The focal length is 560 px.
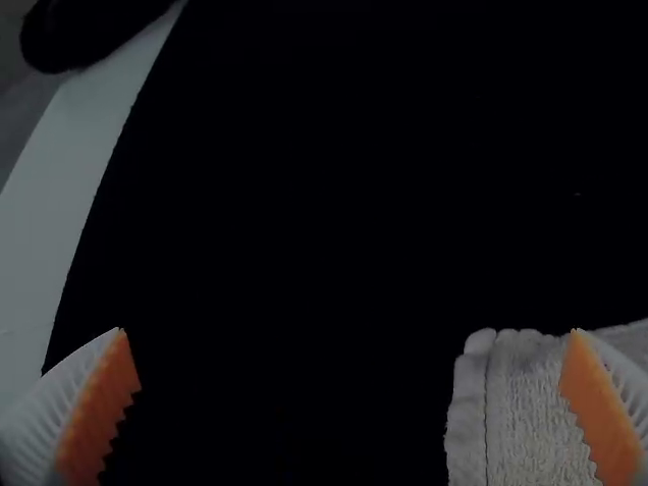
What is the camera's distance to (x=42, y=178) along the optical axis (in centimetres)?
50.3

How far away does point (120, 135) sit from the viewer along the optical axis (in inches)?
18.01

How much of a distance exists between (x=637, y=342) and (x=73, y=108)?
24.47 inches

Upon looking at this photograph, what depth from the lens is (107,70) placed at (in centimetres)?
63.2

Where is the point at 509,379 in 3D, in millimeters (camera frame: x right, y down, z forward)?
(70, 52, 197)

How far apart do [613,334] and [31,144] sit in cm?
63.1

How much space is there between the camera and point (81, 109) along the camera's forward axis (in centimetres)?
57.8

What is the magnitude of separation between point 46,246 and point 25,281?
0.121ft

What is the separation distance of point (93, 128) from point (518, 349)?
47.9cm

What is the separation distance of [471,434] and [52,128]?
1.912 feet

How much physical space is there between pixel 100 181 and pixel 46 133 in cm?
21.1

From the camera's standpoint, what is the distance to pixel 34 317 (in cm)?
36.4

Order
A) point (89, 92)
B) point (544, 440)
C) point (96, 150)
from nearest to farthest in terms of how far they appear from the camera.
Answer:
point (544, 440), point (96, 150), point (89, 92)

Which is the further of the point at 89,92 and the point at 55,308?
the point at 89,92

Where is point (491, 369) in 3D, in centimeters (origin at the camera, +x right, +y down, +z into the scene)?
(6.4, 4.9, 20.4)

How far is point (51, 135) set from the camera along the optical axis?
0.568 m

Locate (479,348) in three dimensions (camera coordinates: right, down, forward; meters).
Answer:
(0.062, 0.043, 0.216)

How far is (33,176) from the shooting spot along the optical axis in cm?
51.7

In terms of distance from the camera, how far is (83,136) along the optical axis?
52.4cm

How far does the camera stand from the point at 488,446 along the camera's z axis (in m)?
0.184

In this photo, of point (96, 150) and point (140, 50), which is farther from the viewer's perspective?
point (140, 50)

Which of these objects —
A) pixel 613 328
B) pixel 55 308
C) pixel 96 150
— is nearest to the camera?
pixel 613 328
